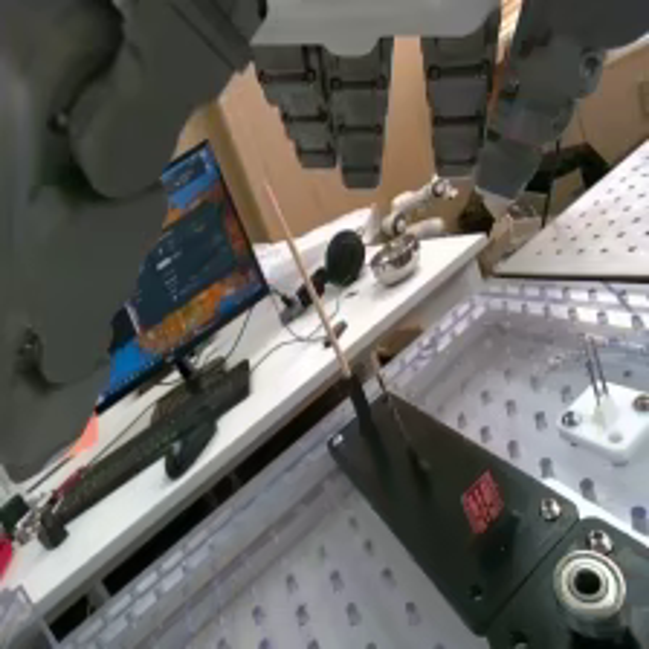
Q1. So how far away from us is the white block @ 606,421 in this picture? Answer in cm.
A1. Approx. 21.4 centimeters

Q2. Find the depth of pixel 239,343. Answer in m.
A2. Approx. 1.141 meters

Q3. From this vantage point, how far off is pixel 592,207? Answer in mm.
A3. Approx. 466 millimeters

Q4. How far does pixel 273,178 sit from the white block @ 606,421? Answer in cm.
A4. Approx. 246.6 centimeters

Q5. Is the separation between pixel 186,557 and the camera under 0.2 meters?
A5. No

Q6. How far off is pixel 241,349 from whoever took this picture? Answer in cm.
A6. Approx. 107.8 centimeters

